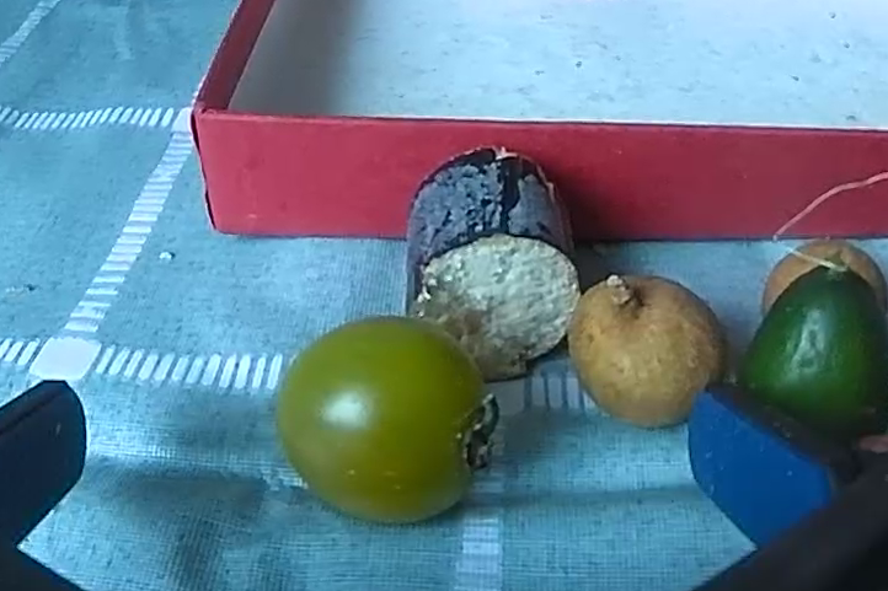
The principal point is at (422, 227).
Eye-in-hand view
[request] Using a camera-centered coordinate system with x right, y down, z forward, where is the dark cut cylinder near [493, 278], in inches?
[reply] [0.8, 0.8, 6.7]
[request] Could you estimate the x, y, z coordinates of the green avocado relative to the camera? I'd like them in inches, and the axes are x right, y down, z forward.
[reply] [2.8, 1.3, 5.5]
